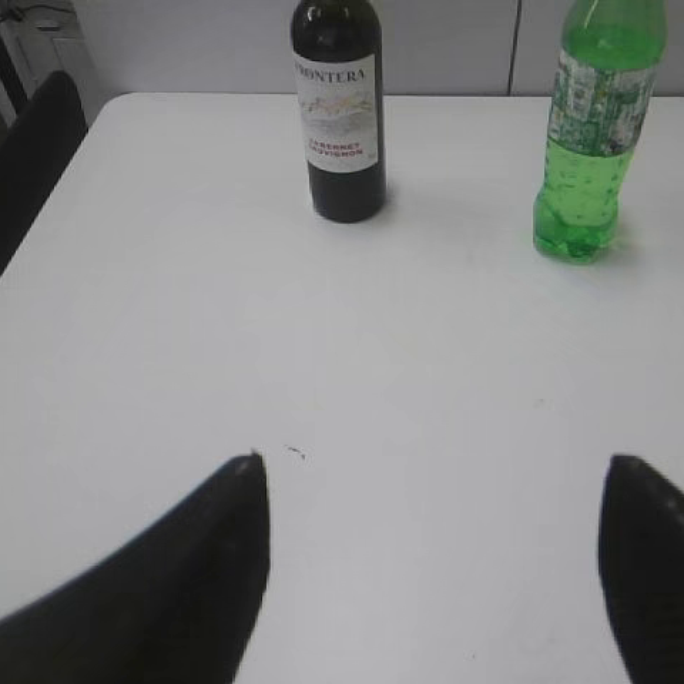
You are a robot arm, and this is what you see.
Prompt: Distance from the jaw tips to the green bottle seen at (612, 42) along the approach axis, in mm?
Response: Around 329 millimeters forward.

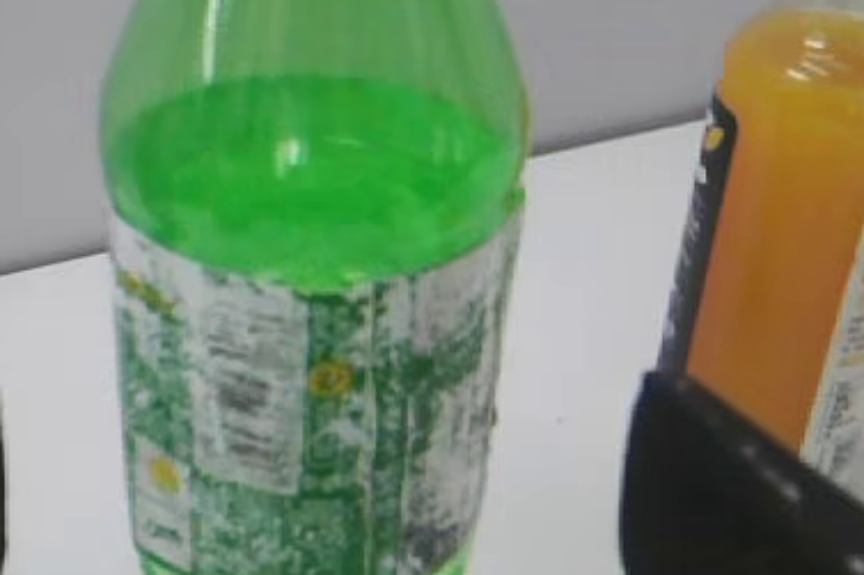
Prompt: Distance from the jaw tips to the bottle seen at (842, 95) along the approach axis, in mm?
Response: Around 139 millimeters forward.

